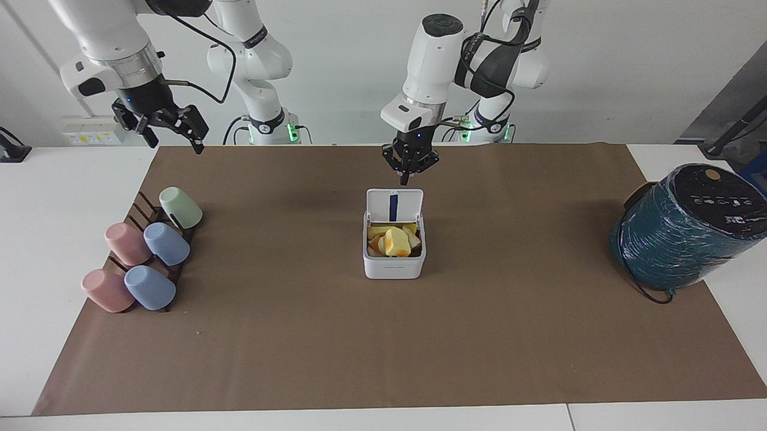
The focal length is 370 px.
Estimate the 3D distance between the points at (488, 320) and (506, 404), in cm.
18.6
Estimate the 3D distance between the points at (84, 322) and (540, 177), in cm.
129.8
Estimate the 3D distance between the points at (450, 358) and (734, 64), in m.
2.097
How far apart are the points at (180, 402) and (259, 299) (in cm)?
26.1
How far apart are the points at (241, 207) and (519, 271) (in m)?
0.806
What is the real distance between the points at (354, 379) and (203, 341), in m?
0.364
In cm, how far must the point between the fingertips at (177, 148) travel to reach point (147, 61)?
19.9
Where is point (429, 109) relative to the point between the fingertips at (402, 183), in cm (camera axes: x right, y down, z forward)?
4.1, -11.9, -18.3
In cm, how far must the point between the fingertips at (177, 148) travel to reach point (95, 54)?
22.8
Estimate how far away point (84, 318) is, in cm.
87.8
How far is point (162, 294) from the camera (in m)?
0.857
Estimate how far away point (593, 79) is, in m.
1.811
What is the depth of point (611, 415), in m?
0.786
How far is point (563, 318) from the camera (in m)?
0.904
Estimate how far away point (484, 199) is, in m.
1.122
